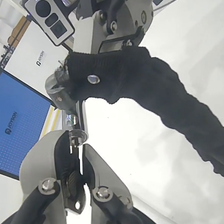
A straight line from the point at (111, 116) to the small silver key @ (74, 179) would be 0.40 metres long.
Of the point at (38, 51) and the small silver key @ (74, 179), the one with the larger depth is the point at (38, 51).
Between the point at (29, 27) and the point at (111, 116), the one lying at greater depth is the point at (29, 27).
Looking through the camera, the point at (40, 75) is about 3.15 metres away.
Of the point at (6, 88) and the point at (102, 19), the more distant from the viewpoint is the point at (6, 88).
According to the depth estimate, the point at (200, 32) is 0.45 metres from the camera.
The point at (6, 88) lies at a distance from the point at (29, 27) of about 1.28 metres.
